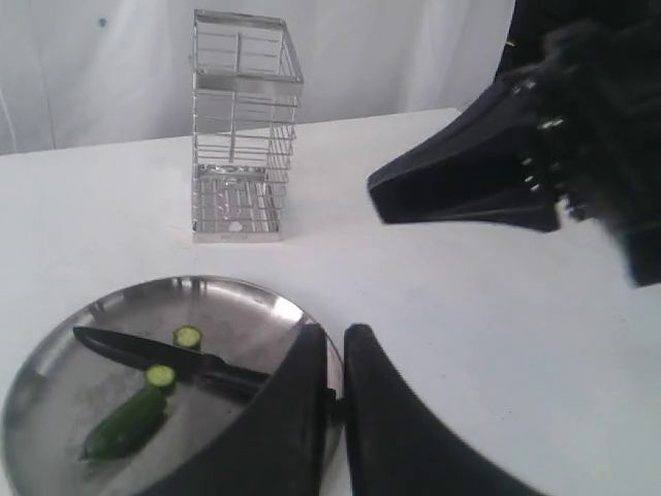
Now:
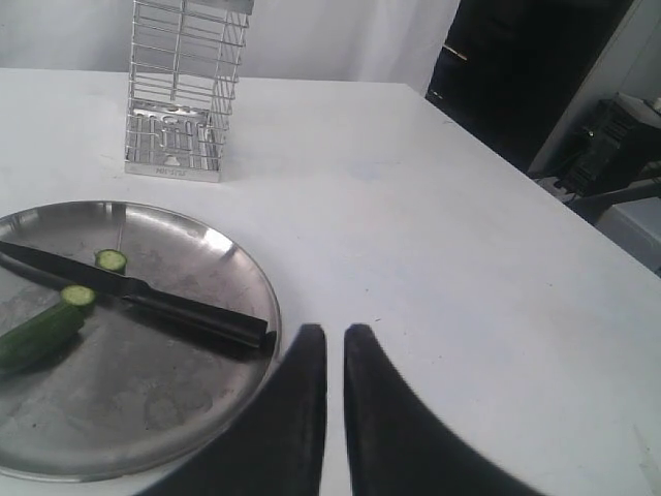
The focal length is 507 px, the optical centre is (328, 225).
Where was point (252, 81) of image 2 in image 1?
[307, 127]
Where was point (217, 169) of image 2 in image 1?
[277, 230]
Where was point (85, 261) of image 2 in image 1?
[164, 341]
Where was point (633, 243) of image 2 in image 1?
out of view
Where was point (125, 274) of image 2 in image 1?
[201, 350]
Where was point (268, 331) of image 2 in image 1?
[337, 398]
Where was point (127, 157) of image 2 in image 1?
[194, 228]
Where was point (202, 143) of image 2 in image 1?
[261, 201]
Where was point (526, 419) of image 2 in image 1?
[609, 476]
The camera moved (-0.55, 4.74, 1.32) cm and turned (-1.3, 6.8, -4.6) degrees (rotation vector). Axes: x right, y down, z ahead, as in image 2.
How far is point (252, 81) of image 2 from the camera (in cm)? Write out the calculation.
In image 1: (307, 127)
Lens distortion: small
Corrected for the turn = (307, 127) rotated by (1.3, -6.8, 4.6) degrees = (255, 110)
Parallax in y = 110 - 81 = 29 px
Pixels from centre = 110 - 225 = -115 px
Depth = (focal length · move down - pixels from centre · move ahead) / parallax = (507 · 4.74 - (-115) · 1.32) / 29 = (2403.18 - (-151.8)) / 29 = 2554.98 / 29 = 88.1 cm
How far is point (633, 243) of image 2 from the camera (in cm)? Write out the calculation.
In image 1: out of view, so can't triangulate
Estimated depth ≈ 176.6 cm
